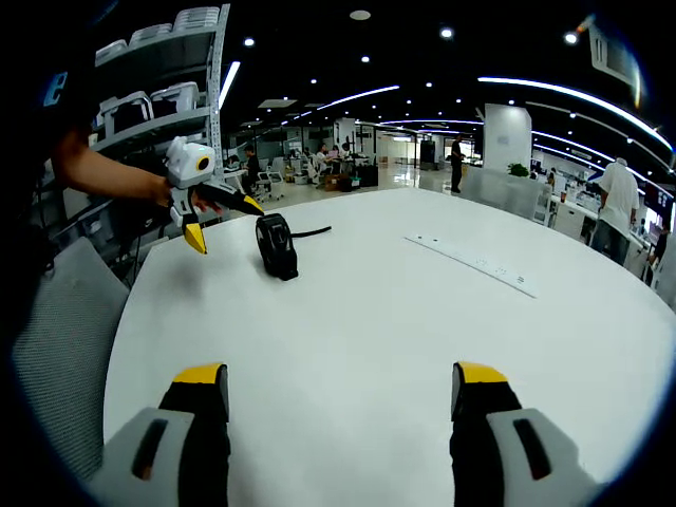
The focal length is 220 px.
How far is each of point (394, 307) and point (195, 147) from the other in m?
0.378

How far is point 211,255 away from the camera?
41.8 cm

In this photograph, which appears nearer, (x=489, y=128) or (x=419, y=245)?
(x=419, y=245)

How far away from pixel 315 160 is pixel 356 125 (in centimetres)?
172.0

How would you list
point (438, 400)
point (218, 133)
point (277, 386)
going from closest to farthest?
point (438, 400) < point (277, 386) < point (218, 133)

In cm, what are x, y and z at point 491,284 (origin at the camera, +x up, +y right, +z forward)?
(-3.7, 24.0, 29.9)

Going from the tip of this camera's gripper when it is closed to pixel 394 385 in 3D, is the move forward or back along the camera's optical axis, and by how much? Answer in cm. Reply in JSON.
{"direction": "forward", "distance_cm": 4.8}

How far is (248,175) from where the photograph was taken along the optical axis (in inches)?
167.67

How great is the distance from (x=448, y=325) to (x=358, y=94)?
5793 millimetres

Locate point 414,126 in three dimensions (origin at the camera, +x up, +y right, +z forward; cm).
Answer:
(372.7, 199.3, 509.0)

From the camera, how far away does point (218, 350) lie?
0.672 ft

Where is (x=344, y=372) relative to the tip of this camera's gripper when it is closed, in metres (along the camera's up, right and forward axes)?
(-0.040, -0.001, 0.063)

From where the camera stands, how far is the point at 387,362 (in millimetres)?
196

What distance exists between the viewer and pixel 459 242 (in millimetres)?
444

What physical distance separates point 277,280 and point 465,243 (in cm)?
39.2

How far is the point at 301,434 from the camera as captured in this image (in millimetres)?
133

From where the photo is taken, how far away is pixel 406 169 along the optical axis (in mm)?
5068

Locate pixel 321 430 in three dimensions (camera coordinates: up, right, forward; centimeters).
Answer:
(-13.1, -1.6, 13.6)

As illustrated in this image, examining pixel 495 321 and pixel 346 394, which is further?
pixel 495 321

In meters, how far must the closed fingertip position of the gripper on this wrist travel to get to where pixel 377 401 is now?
0.070

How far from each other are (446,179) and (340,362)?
550.9 cm

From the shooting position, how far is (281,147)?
5433mm

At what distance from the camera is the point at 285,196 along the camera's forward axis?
4.399 m

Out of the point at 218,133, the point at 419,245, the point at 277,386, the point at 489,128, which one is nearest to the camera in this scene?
the point at 277,386

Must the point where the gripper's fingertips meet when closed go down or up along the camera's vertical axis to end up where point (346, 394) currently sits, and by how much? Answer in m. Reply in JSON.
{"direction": "down", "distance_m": 0.052}

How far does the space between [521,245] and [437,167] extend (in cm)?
551.0

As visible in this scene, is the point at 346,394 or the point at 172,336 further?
the point at 172,336
